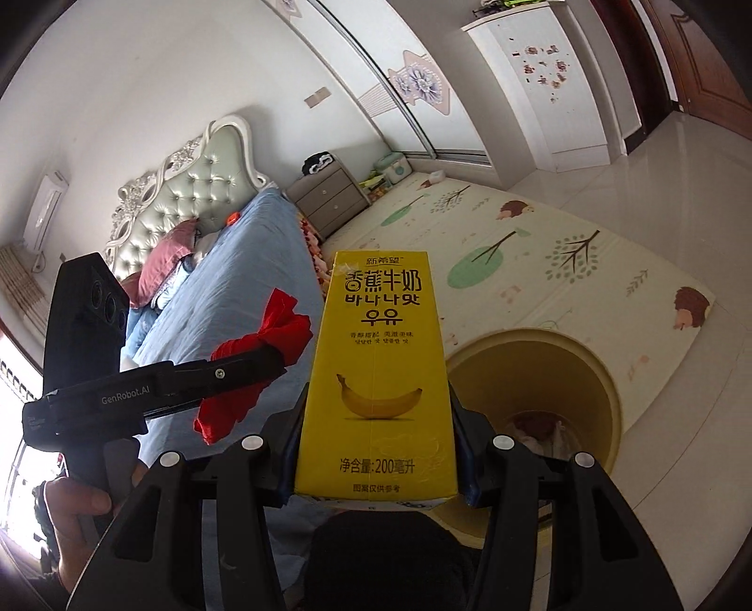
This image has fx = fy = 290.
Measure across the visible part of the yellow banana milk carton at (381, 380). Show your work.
Actual size ≈ 4.7 cm
Opposite edges: (310, 379), (447, 381)
Size in pixels = √((447 − 310)² + (381 − 379)²) = 137 px
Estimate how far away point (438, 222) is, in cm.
121.4
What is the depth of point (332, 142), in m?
1.89
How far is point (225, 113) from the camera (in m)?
1.52
